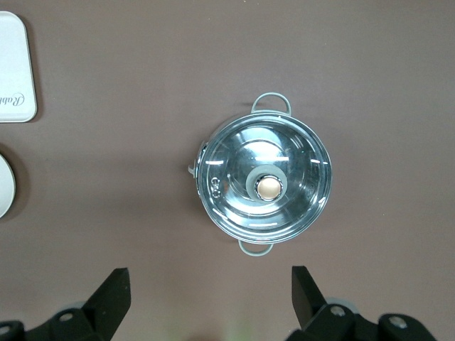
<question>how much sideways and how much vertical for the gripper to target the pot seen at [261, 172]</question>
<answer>About 6.6cm right and 2.5cm up.</answer>
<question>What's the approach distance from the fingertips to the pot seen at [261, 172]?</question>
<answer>29.2cm more.</answer>
